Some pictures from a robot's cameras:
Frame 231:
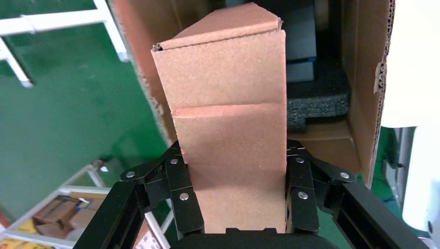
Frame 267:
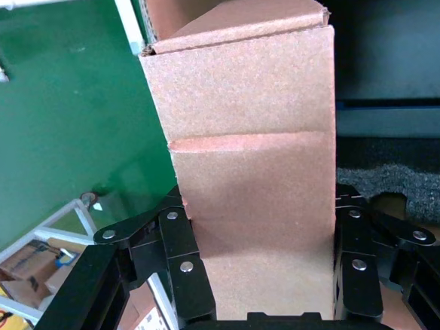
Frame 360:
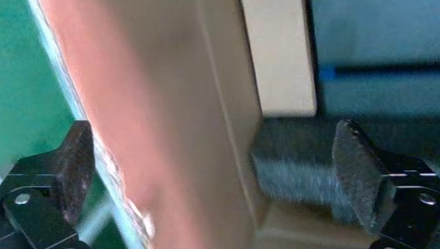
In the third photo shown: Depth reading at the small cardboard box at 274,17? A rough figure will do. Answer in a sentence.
It's about 378 millimeters away.
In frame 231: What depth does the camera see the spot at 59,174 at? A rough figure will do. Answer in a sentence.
The camera is 2353 millimeters from the spot at 59,174.
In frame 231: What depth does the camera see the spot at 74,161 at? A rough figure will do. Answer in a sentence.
The spot at 74,161 sits about 2132 millimeters away.
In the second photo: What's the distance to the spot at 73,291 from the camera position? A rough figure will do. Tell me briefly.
Around 92 millimeters.
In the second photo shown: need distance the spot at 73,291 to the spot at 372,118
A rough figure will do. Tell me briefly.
~404 millimeters
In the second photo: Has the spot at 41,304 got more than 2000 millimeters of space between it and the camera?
Nope
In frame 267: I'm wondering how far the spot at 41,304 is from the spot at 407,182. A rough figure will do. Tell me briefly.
approx 1527 millimeters
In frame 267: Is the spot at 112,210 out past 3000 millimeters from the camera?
Nope
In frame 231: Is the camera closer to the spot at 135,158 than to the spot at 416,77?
Nope
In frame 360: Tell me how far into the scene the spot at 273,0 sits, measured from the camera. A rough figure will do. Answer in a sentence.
The camera is 369 millimeters from the spot at 273,0.
